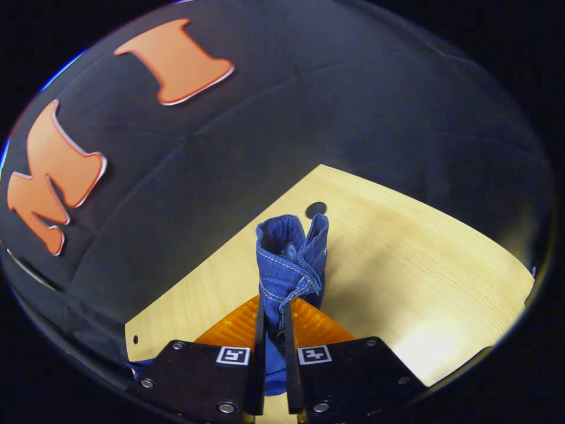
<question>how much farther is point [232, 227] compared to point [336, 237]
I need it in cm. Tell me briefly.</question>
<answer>Roughly 15.6cm.</answer>
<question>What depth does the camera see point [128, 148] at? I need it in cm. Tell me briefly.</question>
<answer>The depth is 24.5cm.</answer>
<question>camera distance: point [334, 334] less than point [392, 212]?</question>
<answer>Yep</answer>
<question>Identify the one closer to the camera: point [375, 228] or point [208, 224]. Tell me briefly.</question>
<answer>Point [375, 228] is the nearer one.</answer>
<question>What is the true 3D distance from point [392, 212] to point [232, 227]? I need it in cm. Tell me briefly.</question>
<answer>approx 40.6cm</answer>
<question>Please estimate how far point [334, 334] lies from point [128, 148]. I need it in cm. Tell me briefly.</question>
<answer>I'd say 41.6cm.</answer>
